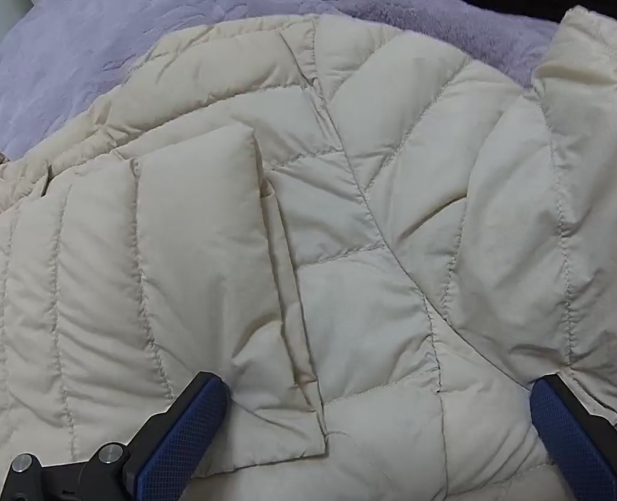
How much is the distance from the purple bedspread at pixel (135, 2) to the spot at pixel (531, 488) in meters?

About 0.498m

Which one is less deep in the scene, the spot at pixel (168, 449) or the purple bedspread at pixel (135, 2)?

The spot at pixel (168, 449)

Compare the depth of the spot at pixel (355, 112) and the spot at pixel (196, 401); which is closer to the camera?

The spot at pixel (196, 401)

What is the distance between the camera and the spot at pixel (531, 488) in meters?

About 0.078m

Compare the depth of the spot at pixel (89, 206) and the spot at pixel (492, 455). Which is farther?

The spot at pixel (89, 206)

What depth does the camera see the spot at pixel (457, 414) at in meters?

About 0.094m

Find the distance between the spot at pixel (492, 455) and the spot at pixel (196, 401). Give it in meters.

About 0.087m

